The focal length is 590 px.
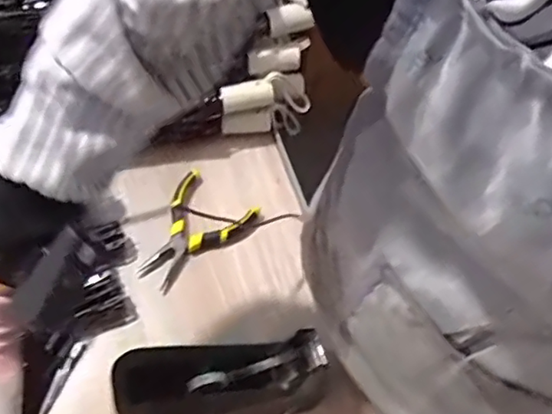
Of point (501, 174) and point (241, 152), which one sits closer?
point (501, 174)

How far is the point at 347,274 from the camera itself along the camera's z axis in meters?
0.431

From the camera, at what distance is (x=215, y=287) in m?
0.664

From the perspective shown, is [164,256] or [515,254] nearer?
[515,254]

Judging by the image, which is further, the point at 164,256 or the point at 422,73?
the point at 164,256

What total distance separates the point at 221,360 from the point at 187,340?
10.8 centimetres

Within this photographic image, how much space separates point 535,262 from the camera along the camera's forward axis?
0.230 meters

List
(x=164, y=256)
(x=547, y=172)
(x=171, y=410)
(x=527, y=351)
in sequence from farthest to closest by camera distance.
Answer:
(x=164, y=256) > (x=171, y=410) > (x=527, y=351) > (x=547, y=172)

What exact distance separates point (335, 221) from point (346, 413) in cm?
24.8

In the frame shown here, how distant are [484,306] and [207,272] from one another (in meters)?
0.388

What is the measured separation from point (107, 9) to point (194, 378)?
32.8 centimetres

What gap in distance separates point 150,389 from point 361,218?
24.0cm

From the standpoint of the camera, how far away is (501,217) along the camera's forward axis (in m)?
0.231

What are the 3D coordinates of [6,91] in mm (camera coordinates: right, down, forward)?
(-303, -130, 638)

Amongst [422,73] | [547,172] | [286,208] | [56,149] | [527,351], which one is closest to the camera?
[547,172]

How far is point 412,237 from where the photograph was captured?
0.359m

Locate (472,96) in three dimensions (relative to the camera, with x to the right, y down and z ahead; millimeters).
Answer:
(66, -37, 218)

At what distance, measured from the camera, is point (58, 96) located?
13.62 inches

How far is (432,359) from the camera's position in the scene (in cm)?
37.6

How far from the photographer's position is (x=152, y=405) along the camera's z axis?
0.490 m

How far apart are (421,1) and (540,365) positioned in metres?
0.198

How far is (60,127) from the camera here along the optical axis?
1.163 ft

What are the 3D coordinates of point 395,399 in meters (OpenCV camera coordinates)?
(0.086, 0.143, 0.447)
